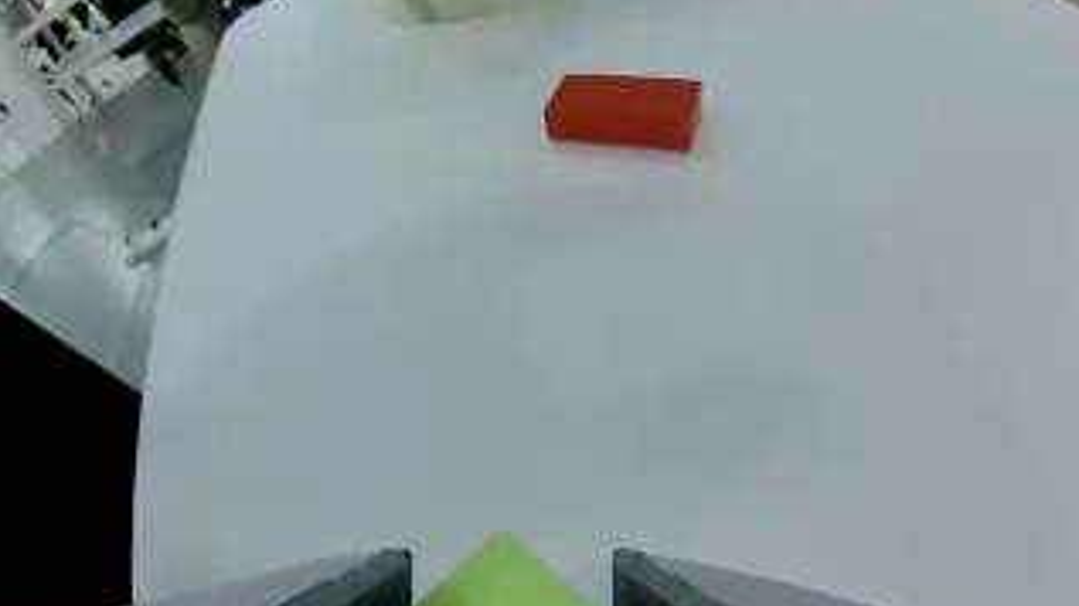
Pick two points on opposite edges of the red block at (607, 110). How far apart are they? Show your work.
Real size ≈ 6.0 cm
Endpoints: (549, 107), (699, 115)
Apparent size = √((699 − 549)² + (115 − 107)²) = 150 px
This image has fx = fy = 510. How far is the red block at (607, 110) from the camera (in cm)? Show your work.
Distance = focal length × real size / apparent size = 510 × 6.0 / 150 = 20.4 cm
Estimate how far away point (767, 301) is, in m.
0.148
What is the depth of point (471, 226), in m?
0.195
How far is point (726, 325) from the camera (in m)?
0.147
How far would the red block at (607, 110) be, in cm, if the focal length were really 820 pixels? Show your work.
Distance = focal length × real size / apparent size = 820 × 6.0 / 150 = 32.8 cm
